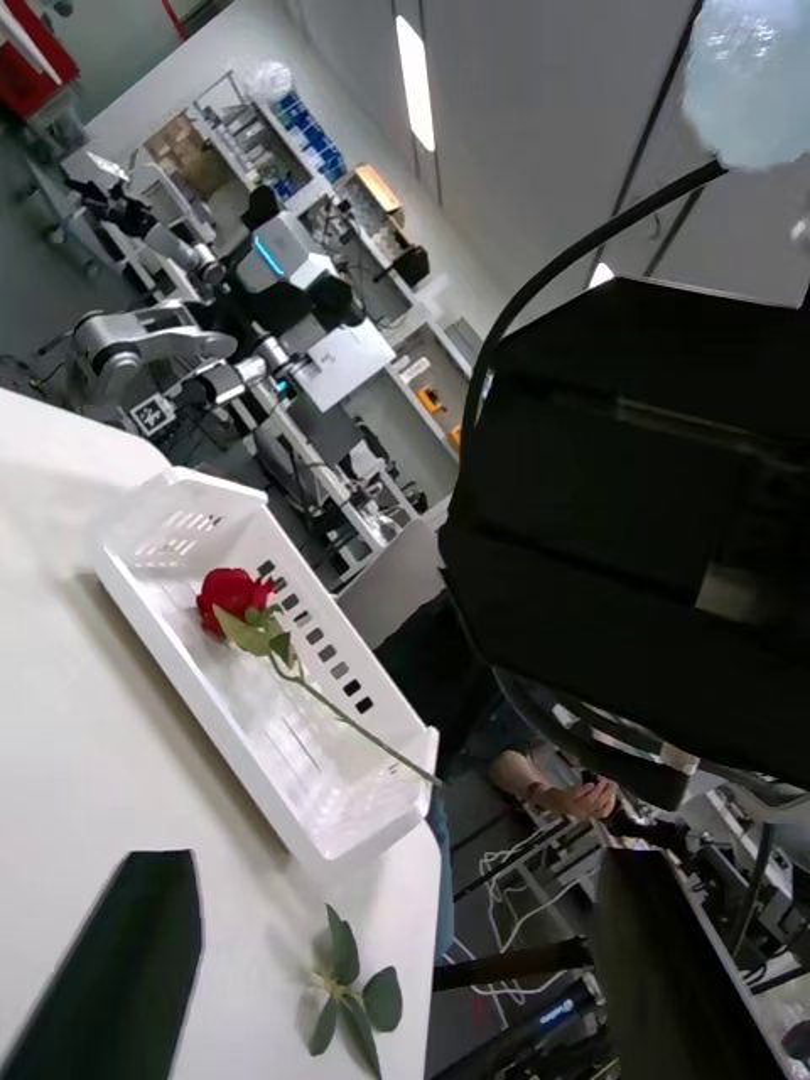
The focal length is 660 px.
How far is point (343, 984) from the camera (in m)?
0.497
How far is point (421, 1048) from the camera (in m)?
0.543
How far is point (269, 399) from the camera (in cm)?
282.0
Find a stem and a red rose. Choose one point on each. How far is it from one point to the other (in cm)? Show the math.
Stem: pixel (421, 770), depth ~ 61.7 cm
Red rose: pixel (228, 591), depth ~ 66.1 cm
Difference across the image ~ 25.2 cm
Depth difference = 66.1 - 61.7 = 4.4 cm
Straight-line distance = sqrt(difference across the image**2 + depth difference**2) = sqrt(25.2**2 + 4.4**2) = 25.6 cm
